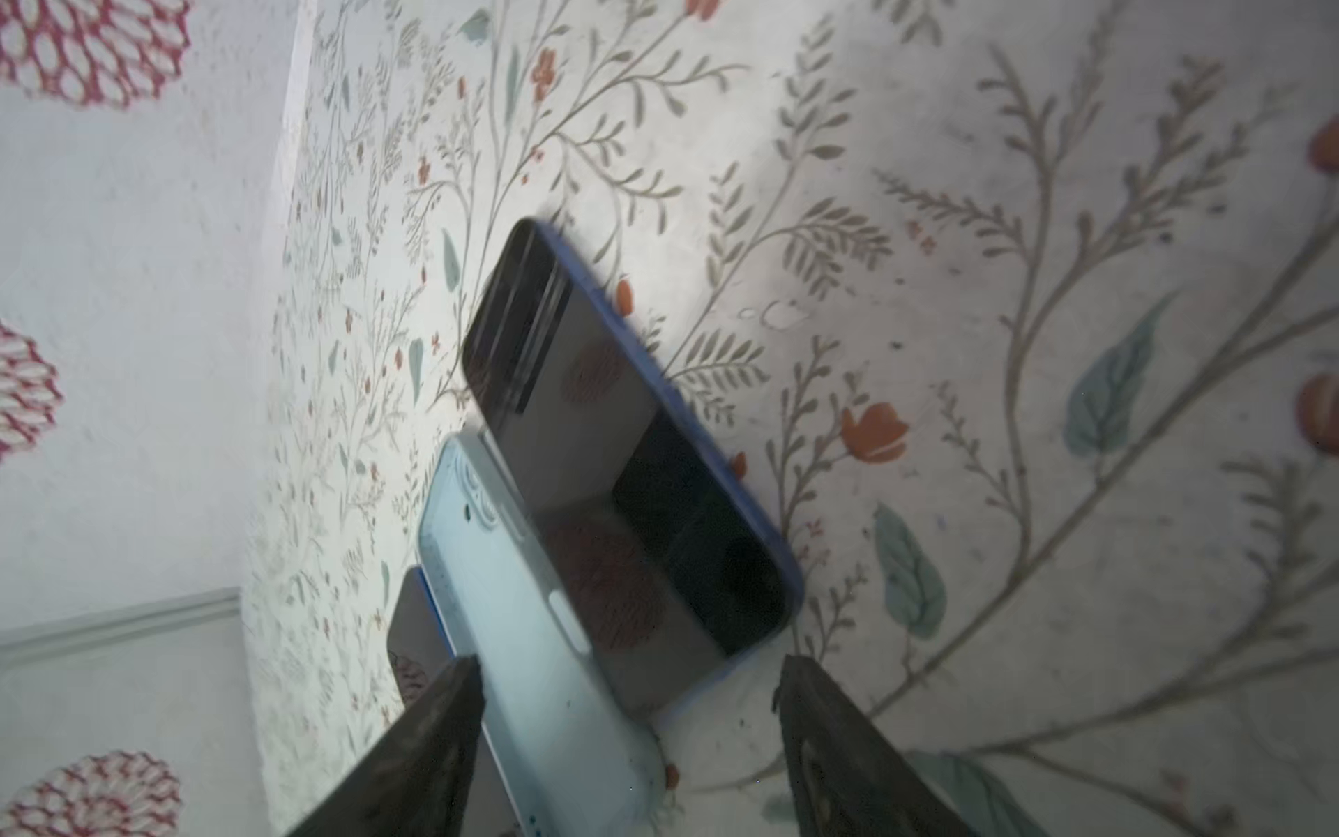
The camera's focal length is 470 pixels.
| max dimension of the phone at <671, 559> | 0.149 m. |
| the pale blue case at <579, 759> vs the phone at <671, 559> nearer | The phone. |
